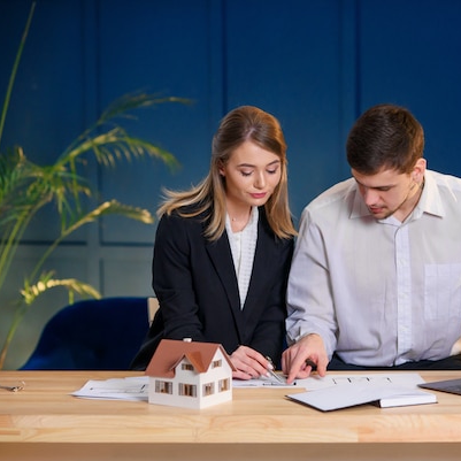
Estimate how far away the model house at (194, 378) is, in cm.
214.3
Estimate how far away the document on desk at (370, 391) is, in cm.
224.6
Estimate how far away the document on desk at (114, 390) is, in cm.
231.8
